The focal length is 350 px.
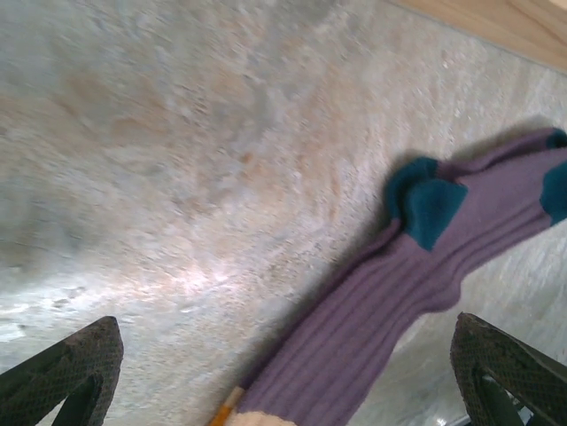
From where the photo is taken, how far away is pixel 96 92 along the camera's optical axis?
0.364 feet

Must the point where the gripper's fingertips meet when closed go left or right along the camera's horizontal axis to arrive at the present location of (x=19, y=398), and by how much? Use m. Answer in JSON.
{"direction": "left", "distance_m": 0.047}

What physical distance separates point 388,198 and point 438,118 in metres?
0.055

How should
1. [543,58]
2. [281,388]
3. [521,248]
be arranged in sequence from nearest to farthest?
1. [281,388]
2. [543,58]
3. [521,248]

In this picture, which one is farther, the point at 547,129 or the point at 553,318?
the point at 553,318

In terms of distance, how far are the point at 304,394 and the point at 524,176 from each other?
0.654 ft

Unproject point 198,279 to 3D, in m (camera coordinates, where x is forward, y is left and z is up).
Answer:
(0.148, 0.036, -0.027)

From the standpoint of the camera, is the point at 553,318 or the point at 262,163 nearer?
the point at 262,163

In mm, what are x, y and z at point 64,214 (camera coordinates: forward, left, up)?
(116, 74, 0)

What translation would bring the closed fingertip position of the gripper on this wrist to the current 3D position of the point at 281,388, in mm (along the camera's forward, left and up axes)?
(80, 2, -55)

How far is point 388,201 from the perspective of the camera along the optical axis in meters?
0.190

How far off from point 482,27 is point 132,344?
22.1cm

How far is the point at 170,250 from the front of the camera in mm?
138

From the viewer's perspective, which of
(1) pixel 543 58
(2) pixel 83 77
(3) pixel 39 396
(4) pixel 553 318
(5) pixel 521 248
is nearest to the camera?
(3) pixel 39 396

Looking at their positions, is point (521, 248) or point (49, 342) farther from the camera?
point (521, 248)

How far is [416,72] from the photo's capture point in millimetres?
176

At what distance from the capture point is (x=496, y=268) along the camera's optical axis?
27.7 centimetres

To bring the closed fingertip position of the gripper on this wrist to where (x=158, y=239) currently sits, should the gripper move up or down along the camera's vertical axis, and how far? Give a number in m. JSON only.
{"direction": "up", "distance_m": 0.023}

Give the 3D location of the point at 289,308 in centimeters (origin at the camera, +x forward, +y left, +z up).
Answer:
(17.8, -0.3, -4.8)

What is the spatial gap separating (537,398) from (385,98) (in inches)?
5.54

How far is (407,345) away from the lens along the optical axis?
0.243 meters

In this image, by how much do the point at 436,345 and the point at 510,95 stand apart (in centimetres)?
18.3

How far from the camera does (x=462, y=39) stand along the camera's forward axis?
186 mm

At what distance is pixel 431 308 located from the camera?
22.5cm

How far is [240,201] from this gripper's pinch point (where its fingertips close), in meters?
0.068

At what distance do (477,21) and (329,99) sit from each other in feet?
0.279

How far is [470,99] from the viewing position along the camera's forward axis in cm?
20.4
